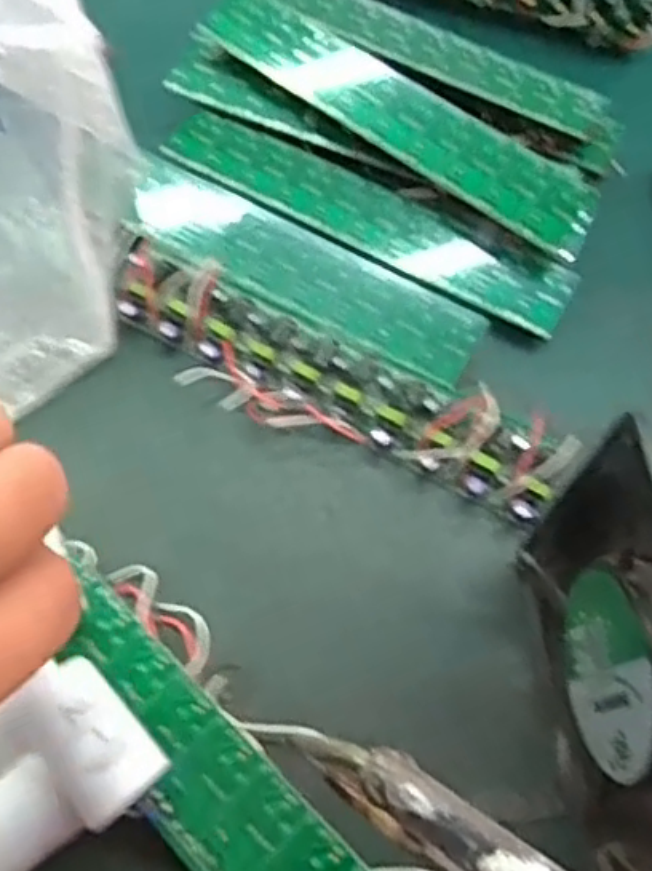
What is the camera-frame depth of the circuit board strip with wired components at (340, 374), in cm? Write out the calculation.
Edges: (117, 288), (557, 487)
True span parallel to the image plane ≈ 20.2 cm
Span in pixels = sqrt((557 - 117)^2 + (487 - 288)^2) = 483 px
Focal length ≈ 930 px
Depth = focal length * true span / span in pixels = 930 * 20.2 / 483 = 38.9 cm
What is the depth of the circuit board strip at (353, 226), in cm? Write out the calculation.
Edges: (171, 134), (565, 307)
True span parallel to the image plane ≈ 20.4 cm
Span in pixels = sqrt((565 - 171)^2 + (307 - 134)^2) = 430 px
Depth = focal length * true span / span in pixels = 930 * 20.4 / 430 = 44.1 cm
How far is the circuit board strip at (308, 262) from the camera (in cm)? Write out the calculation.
Edges: (136, 194), (471, 361)
True span parallel to the image plane ≈ 17.0 cm
Span in pixels = sqrt((471 - 136)^2 + (361 - 194)^2) = 374 px
Depth = focal length * true span / span in pixels = 930 * 17.0 / 374 = 42.3 cm
